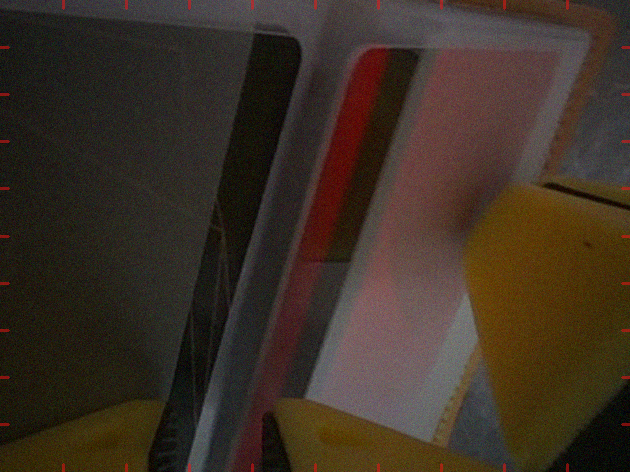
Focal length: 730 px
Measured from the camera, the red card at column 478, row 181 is 0.120 metres away.
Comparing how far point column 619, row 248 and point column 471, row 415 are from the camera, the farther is point column 471, row 415.
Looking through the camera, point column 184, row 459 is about 0.102 metres away.
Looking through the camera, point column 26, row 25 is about 0.059 metres away.
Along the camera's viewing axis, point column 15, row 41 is 0.059 metres out.
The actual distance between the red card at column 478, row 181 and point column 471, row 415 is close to 0.102 metres.
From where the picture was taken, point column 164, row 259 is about 0.082 metres away.
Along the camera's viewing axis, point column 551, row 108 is 0.127 metres out.
